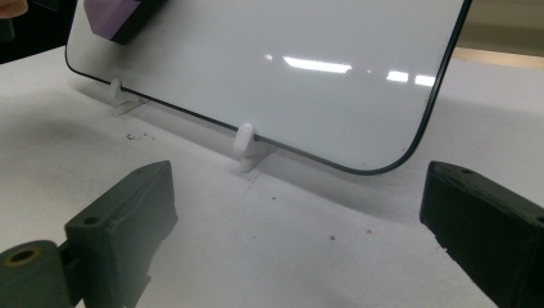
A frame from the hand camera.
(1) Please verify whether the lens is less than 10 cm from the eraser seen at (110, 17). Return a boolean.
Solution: False
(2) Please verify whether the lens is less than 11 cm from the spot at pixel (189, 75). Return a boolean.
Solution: False
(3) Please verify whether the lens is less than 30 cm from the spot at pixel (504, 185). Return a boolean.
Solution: True
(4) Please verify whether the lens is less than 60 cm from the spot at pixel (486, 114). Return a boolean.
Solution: True
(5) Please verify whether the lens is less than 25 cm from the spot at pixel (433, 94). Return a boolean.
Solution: True
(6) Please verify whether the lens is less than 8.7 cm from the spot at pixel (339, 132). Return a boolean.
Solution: False
